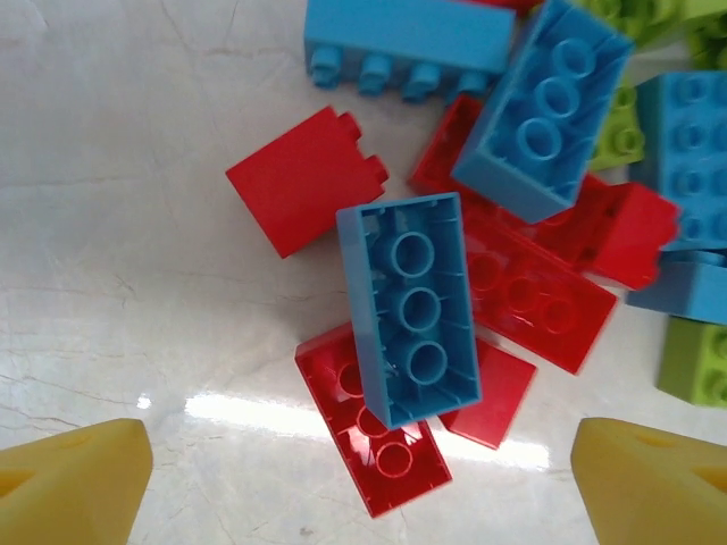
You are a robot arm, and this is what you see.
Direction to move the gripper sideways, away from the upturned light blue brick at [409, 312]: left.
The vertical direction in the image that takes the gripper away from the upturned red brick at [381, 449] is up.
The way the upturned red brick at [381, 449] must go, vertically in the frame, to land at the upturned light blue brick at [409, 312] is up.
